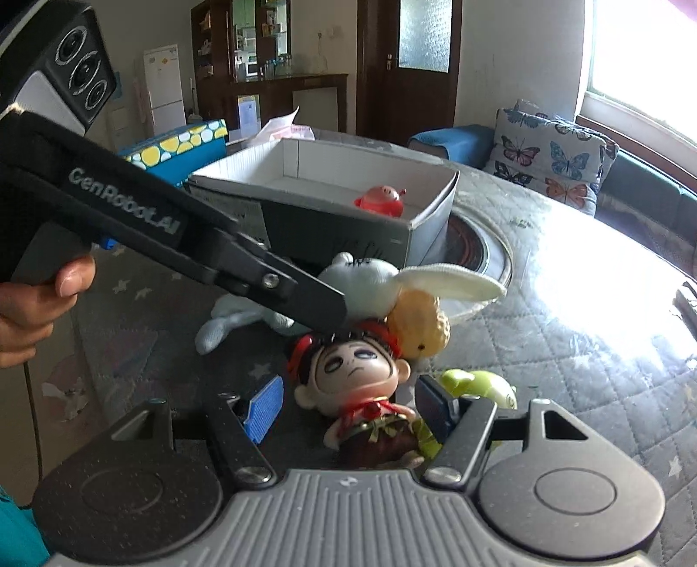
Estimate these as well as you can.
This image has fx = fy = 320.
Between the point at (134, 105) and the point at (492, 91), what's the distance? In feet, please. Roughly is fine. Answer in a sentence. The distance of the point at (134, 105) from the point at (492, 91) is about 14 feet.
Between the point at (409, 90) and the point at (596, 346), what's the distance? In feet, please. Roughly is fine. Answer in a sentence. The distance of the point at (409, 90) from the point at (596, 346) is about 8 feet.
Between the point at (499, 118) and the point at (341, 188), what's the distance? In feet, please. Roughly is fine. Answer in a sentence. The distance of the point at (499, 118) from the point at (341, 188) is about 5 feet.
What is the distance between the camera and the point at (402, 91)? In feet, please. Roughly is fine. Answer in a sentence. Seen from the camera, the point at (402, 91) lies at a depth of 7 feet.
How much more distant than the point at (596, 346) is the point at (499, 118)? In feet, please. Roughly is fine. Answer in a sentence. The offset in depth of the point at (499, 118) relative to the point at (596, 346) is 4 feet.
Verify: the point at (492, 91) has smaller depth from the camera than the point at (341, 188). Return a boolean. False
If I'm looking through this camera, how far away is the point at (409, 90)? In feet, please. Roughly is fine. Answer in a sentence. The distance between the lens and the point at (409, 90) is 7 feet.
